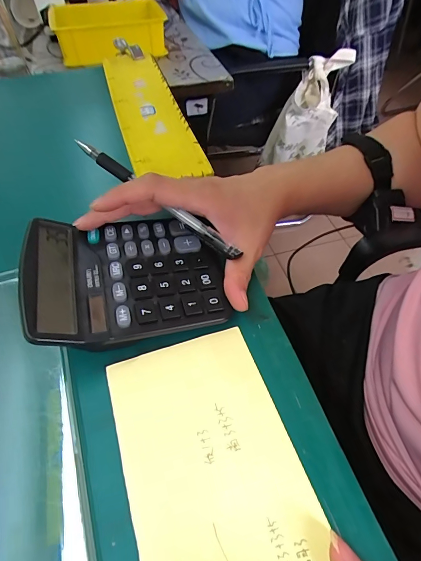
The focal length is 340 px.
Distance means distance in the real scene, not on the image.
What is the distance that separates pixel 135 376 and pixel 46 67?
795mm

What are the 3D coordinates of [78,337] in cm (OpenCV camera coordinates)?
(-8.7, 3.8, 22.7)

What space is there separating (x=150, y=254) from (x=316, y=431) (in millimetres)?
179

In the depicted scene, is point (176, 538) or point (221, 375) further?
point (221, 375)

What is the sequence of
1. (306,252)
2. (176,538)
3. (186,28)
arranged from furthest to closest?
(186,28)
(306,252)
(176,538)

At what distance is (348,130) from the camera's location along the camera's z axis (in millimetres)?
1106

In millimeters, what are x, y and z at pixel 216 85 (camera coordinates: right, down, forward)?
(13, -409, 723)

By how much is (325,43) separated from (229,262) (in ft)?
4.683

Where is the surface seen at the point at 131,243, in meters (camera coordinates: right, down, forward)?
(-0.066, -0.031, 0.286)

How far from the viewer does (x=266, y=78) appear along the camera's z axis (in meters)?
0.954

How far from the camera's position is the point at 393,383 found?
1.012 feet

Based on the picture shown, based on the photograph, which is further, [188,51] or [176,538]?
[188,51]

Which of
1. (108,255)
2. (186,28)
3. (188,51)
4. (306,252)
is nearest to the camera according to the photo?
(108,255)

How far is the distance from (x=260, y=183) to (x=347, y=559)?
261 mm

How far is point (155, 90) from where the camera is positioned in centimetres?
47.7

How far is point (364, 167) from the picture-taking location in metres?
0.351

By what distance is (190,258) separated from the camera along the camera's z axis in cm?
28.8

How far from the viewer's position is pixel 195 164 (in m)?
0.376

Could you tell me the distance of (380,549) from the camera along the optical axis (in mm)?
182

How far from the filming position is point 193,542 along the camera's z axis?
185mm

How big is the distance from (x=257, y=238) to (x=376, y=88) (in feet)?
3.288

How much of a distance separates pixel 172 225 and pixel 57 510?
8.91 inches

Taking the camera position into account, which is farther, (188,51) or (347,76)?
(347,76)
